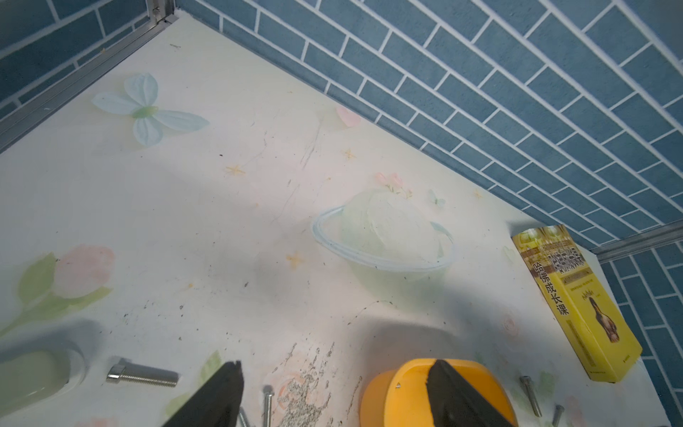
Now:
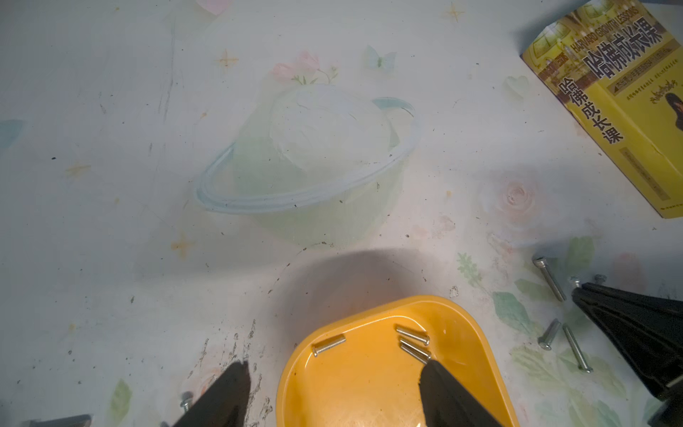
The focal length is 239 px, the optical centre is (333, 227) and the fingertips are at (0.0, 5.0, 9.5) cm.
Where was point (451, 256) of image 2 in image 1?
[471, 350]
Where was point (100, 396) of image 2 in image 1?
[193, 359]
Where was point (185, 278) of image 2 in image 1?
[290, 286]
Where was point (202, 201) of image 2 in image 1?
[315, 234]
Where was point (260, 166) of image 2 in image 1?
[357, 229]
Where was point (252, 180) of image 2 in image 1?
[351, 235]
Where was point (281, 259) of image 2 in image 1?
[360, 302]
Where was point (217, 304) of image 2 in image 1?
[309, 317]
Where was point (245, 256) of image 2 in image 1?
[336, 288]
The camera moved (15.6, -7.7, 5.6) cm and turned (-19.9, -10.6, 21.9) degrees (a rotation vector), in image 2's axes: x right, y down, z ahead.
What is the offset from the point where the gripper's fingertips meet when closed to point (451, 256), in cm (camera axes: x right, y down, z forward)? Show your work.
Match in image 1: (471, 350)
Lens distortion: small
Corrected for the turn = (471, 350) rotated by (19.9, 10.6, -21.9) degrees = (547, 199)
Disparity in x = 547 − 451 = 96 px
Pixels from centre = 547 − 333 = 214 px
Depth = (focal length × move right − pixels from centre × move ahead) / disparity = (239 × 15.6 − 214 × 5.6) / 96 = (3728.4 − 1198.4) / 96 = 2530 / 96 = 26.4 cm
Right of the camera ≈ 13.0 cm
Down from the camera ≈ 2.9 cm
From the fingertips = (right, down, depth) − fingertips = (13.0, 2.9, 26.4) − (0.0, 5.0, 9.5) = (13.0, -2.1, 16.9) cm
Between the fingers? no
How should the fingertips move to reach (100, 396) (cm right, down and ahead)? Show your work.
Match in image 1: (193, 359)
Lens distortion: small
Corrected for the turn = (193, 359) rotated by (19.9, 10.6, -21.9) degrees = (293, 287)
Disparity in x = 293 − 100 = 193 px
Pixels from centre = 293 − 333 = -40 px
Depth = (focal length × move right − pixels from centre × move ahead) / disparity = (239 × 15.6 − (-40) × 5.6) / 193 = (3728.4 − (-224)) / 193 = 3952.4 / 193 = 20.5 cm
Right of the camera ≈ -20.1 cm
Down from the camera ≈ 13.5 cm
From the fingertips = (right, down, depth) − fingertips = (-20.1, 13.5, 20.5) − (0.0, 5.0, 9.5) = (-20.1, 8.5, 11.0) cm
Between the fingers? no
